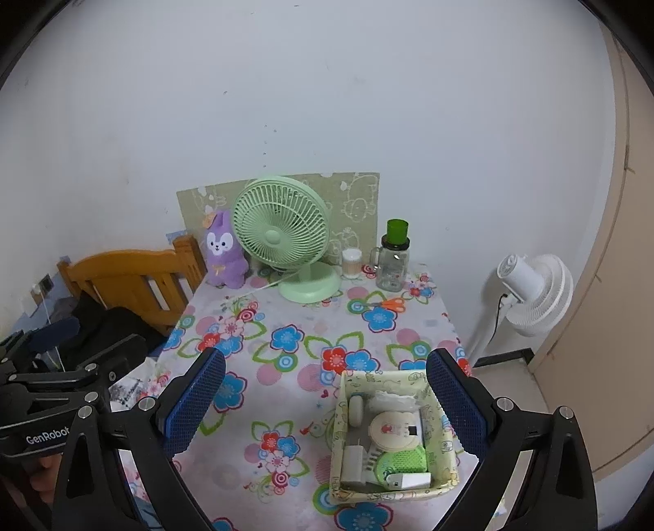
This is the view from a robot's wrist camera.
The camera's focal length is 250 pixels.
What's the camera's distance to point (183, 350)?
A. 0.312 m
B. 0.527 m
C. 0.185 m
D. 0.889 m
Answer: B. 0.527 m
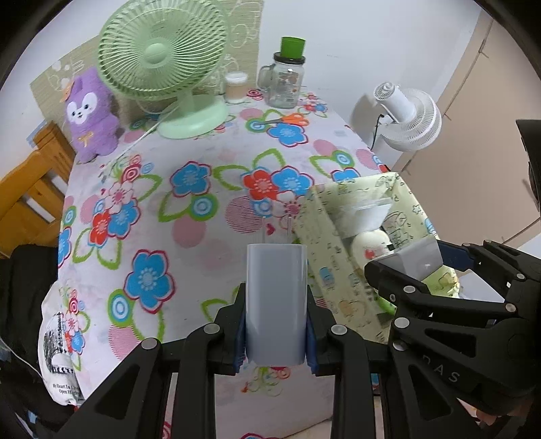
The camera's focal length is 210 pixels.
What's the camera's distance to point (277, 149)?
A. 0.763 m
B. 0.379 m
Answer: B. 0.379 m
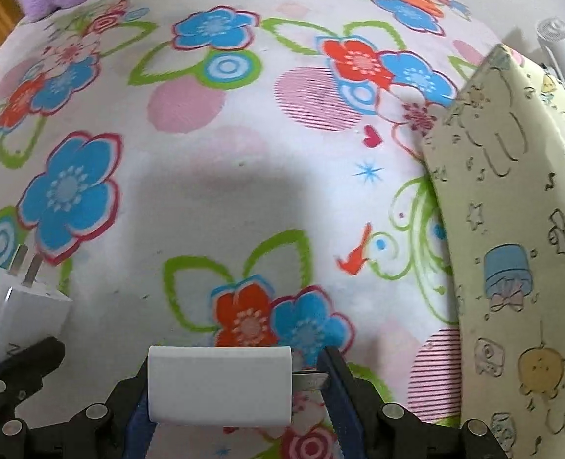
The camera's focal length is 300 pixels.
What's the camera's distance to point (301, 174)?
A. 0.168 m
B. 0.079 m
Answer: A. 0.168 m
